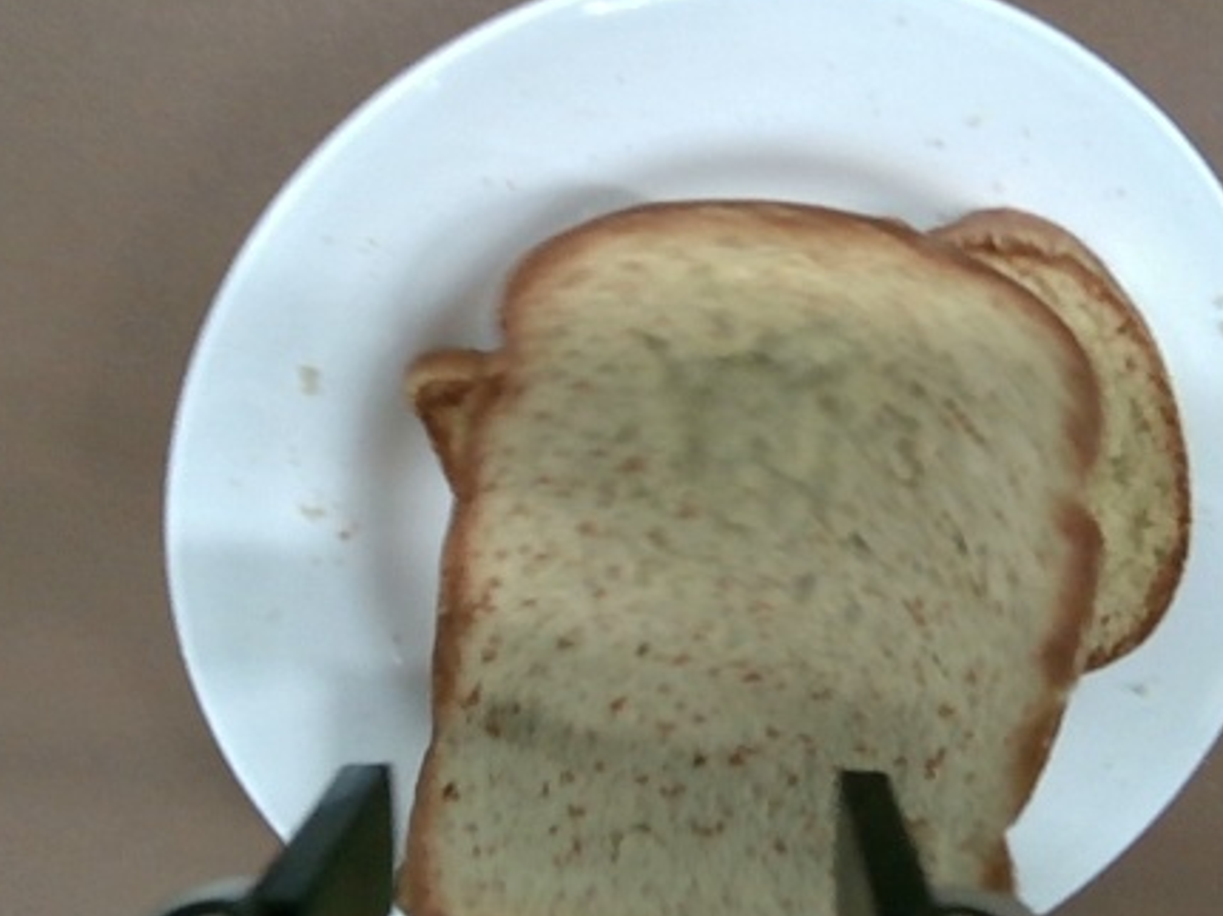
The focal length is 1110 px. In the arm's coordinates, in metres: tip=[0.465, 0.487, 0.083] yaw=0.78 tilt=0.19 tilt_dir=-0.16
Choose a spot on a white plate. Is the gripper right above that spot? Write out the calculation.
White plate: pixel (317, 450)
Going straight down, the gripper lands at: (613, 726)
Gap right in the picture ≈ -0.053 m
Gap up in the picture ≈ 0.042 m
Picture right, in the arm's axes = (cos(yaw), sin(yaw)) = (cos(0.78), sin(0.78)) = (0.711, 0.703)
Picture up, in the arm's axes = (-sin(yaw), cos(yaw)) = (-0.703, 0.711)
Move = gap right * picture right + gap up * picture up = -0.053 * (0.711, 0.703) + 0.042 * (-0.703, 0.711) = (-0.067, -0.007) m
New position = tip + move = (0.465, 0.487) + (-0.067, -0.007) = (0.398, 0.480) m
Distance to move = sqrt((-0.067)^2 + (-0.007)^2) = 0.067 m
Lined up (within 0.02 m)? 0.067 >= 0.02, so no
